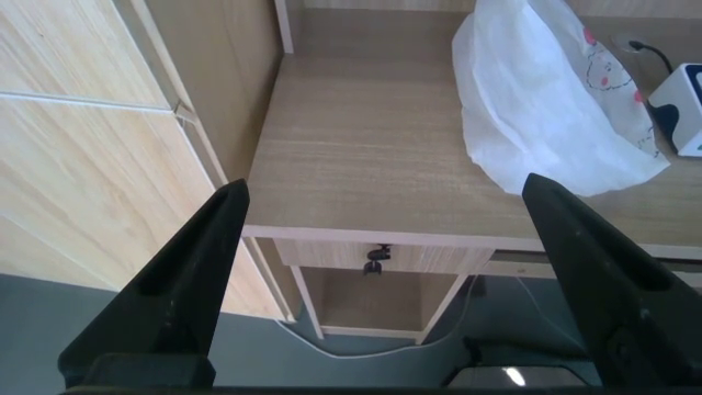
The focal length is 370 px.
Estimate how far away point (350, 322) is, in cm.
91.8
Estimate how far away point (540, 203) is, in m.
0.119
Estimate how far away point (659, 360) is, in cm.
7.2
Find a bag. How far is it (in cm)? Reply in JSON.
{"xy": [548, 99], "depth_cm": 37.8}
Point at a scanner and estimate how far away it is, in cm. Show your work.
Pixel: (679, 104)
Edges: (675, 69), (675, 150)
Apparent size = 150 − 69 = 81 px
Actual size ≈ 10.6 cm
Distance = focal length × actual size ÷ apparent size = 370 × 10.6 ÷ 81 = 48.4 cm
